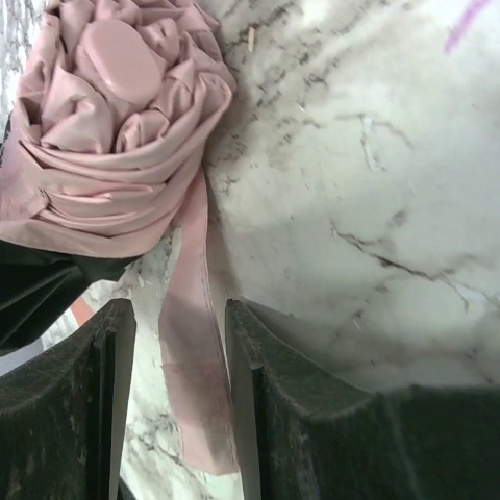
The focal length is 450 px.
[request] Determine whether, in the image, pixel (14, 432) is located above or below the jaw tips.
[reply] Below.
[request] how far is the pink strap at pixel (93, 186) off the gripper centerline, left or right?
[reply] 2.2 cm to the left.
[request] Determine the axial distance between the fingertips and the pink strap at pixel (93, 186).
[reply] 0.9 cm.
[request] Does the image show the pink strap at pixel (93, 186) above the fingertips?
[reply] Yes.
